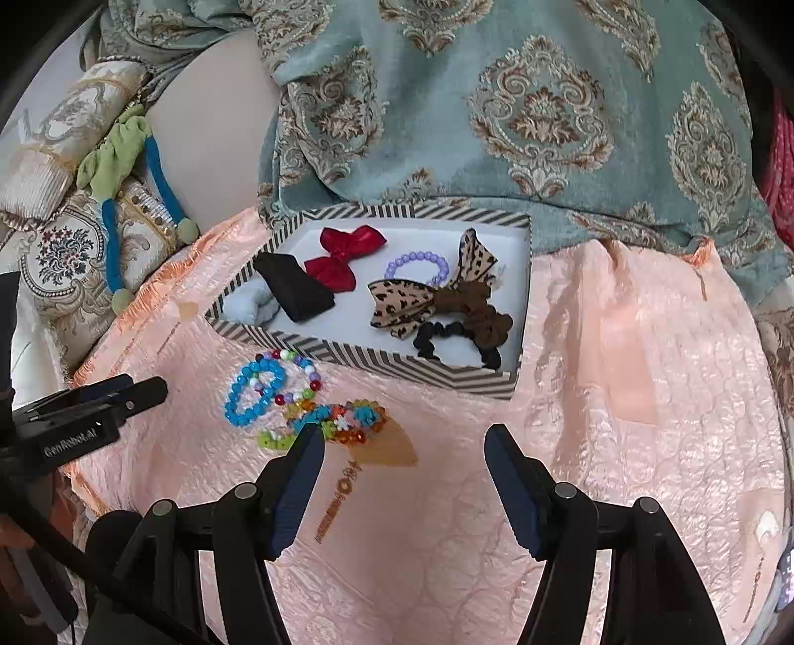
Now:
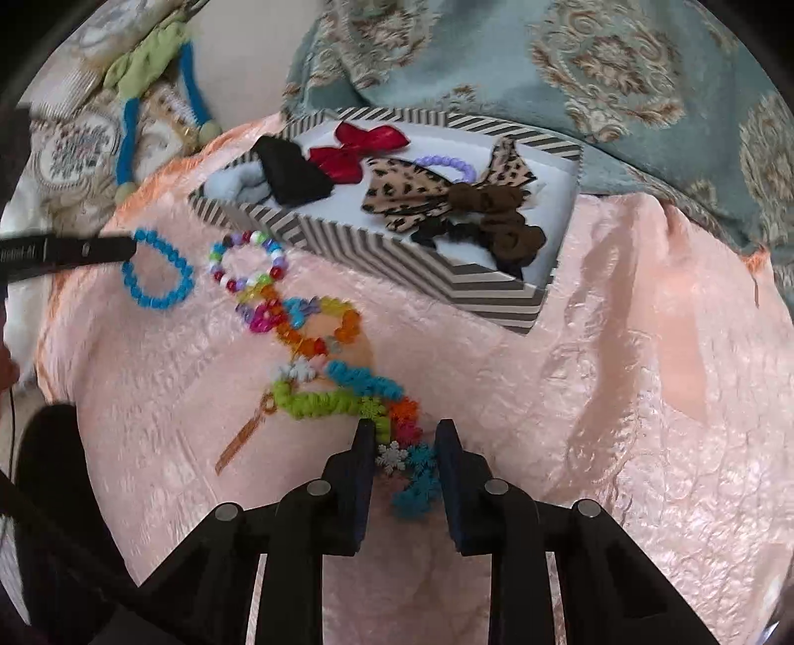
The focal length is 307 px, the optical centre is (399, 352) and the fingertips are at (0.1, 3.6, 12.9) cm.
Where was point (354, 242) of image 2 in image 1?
[375, 359]
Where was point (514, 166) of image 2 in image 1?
[478, 254]
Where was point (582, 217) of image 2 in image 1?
[539, 282]
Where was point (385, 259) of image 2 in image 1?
[401, 368]
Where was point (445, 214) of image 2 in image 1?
[434, 316]
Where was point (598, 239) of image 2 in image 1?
[554, 301]
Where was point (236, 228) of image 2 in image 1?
[261, 345]
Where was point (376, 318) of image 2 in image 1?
[403, 412]
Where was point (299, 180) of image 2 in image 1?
[306, 297]
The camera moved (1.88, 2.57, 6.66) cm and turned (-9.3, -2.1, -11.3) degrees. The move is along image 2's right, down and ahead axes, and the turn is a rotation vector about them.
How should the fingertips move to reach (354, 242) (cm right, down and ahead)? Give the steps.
Same point in image 1: (375, 359)
Lens distortion: too large to triangulate
Depth ≈ 15.9 cm
Right of the camera ≈ -2.5 cm
Down from the camera ≈ -6.0 cm
From the fingertips = (right, down, depth) - fingertips = (-2.5, -6.0, 15.9) - (0.1, 3.6, 12.9) = (-2.6, -9.6, 3.0) cm
Between the fingers? no
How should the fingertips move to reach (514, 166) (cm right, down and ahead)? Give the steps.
Same point in image 1: (478, 254)
Lens distortion: too large to triangulate
Depth ≈ 19.8 cm
Right of the camera ≈ 9.1 cm
Down from the camera ≈ -14.8 cm
From the fingertips = (right, down, depth) - fingertips = (9.1, -14.8, 19.8) - (0.1, 3.6, 12.9) = (9.0, -18.4, 6.9) cm
Between the fingers? no
